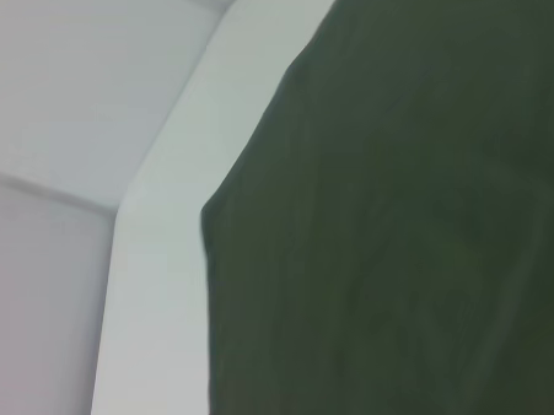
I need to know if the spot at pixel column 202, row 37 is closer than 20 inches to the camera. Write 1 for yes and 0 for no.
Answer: 0
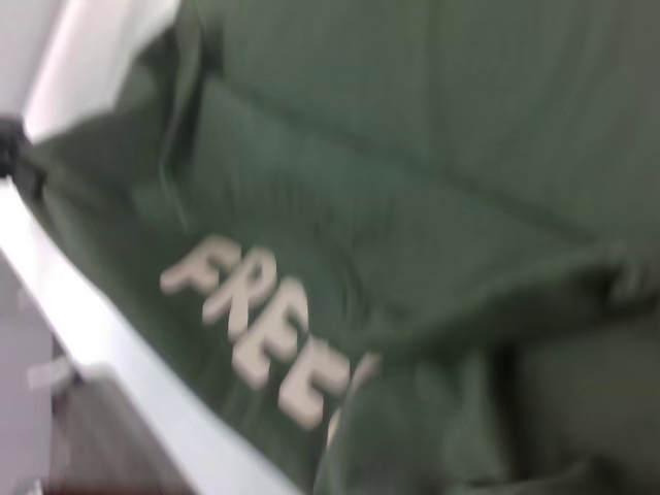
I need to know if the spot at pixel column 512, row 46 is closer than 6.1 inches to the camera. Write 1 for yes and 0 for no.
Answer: 0
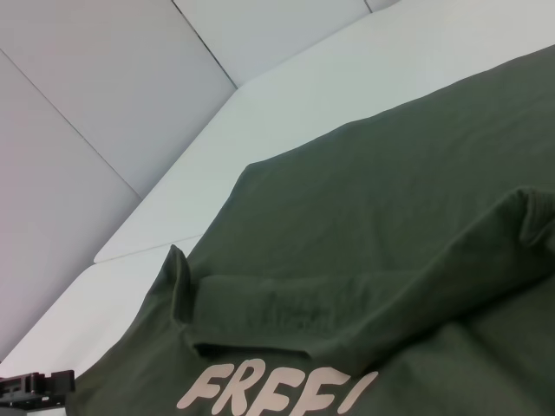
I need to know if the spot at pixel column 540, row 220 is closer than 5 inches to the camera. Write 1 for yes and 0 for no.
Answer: 0
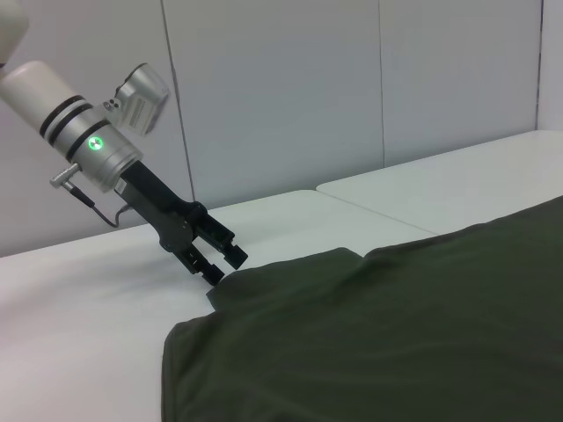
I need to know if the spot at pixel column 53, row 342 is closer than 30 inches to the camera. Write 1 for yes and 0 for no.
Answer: 1
